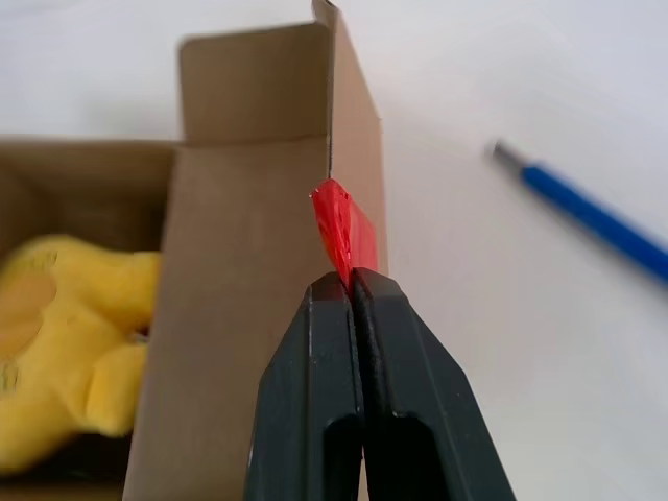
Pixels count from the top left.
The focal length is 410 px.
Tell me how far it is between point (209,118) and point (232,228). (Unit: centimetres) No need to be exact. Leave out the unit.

5

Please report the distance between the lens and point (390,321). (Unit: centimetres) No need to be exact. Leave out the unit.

7

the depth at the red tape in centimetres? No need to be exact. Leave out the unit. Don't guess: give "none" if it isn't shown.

9

